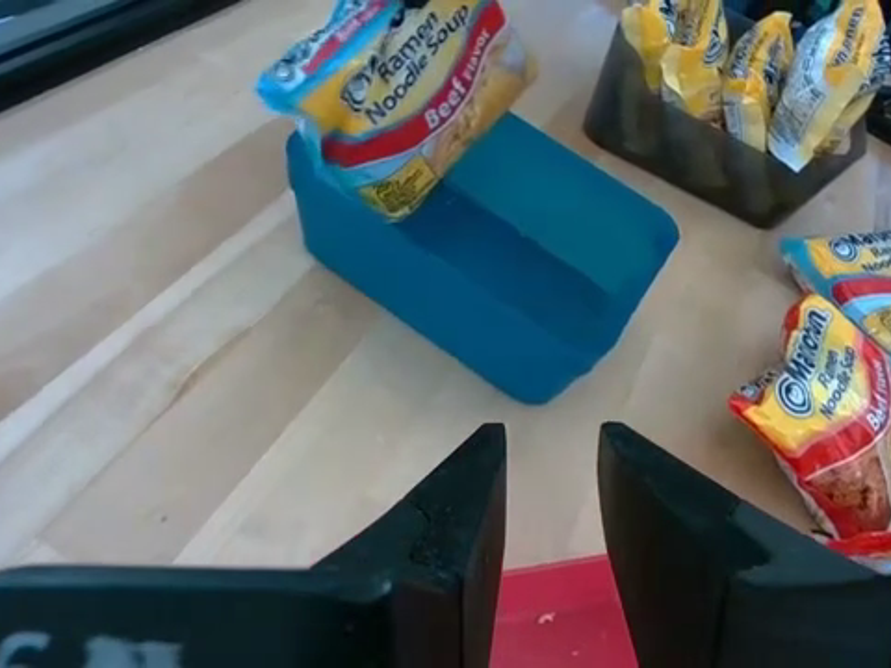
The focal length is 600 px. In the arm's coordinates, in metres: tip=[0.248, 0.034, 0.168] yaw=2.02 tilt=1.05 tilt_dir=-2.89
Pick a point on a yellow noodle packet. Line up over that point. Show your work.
Yellow noodle packet: pixel (841, 39)
Going straight down, the gripper lands at: (383, 643)
Offset right in the image ~ 0.241 m
Offset up in the image ~ 0.351 m
Image right, in the arm's axes = (cos(yaw), sin(yaw)) = (cos(2.02), sin(2.02)) = (-0.434, 0.901)
Image up, in the arm's axes = (-sin(yaw), cos(yaw)) = (-0.901, -0.434)
Move = offset right * image right + offset up * image up = 0.241 * (-0.434, 0.901) + 0.351 * (-0.901, -0.434) = (-0.421, 0.065) m
Target = tip + move = (0.248, 0.034) + (-0.421, 0.065) = (-0.173, 0.099) m
Length of the move = sqrt((-0.421)**2 + 0.065**2) = 0.426 m
Lined up before the move (within 0.02 m)? 0.426 >= 0.02, so no
